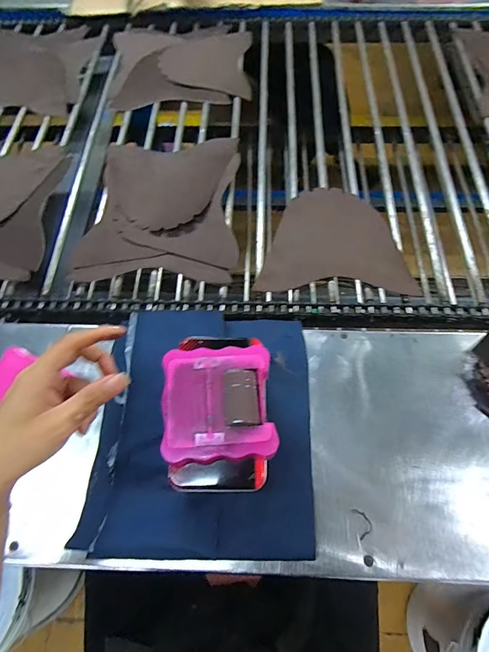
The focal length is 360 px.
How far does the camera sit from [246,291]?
17.90 inches

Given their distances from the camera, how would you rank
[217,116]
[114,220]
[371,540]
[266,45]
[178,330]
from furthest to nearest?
[266,45]
[217,116]
[114,220]
[178,330]
[371,540]

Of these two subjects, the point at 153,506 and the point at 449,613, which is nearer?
the point at 153,506

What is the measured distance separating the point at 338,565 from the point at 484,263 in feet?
1.65

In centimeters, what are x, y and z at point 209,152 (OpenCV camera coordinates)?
(-6.8, -33.4, 69.1)

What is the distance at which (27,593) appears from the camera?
729mm

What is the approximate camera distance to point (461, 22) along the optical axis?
2.864 ft

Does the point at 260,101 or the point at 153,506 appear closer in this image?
the point at 153,506

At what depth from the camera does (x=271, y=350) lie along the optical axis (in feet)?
1.64

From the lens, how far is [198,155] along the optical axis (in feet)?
2.25

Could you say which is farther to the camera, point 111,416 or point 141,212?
point 141,212

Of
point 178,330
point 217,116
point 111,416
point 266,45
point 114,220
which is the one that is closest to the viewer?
point 111,416

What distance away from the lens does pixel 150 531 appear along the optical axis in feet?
1.34

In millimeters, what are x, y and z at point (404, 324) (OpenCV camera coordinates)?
(241, -2, 542)

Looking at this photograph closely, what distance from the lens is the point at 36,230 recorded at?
0.64 metres

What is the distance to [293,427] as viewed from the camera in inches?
17.90

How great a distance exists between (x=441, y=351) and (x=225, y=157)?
1.647 feet

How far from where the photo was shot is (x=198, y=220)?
2.009ft

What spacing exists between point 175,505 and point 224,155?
1.950 feet

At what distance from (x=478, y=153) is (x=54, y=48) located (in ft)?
3.19

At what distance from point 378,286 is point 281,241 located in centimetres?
17.1

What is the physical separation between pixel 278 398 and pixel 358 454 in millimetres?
121

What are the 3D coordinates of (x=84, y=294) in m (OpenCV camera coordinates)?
(-0.253, -0.049, 0.567)
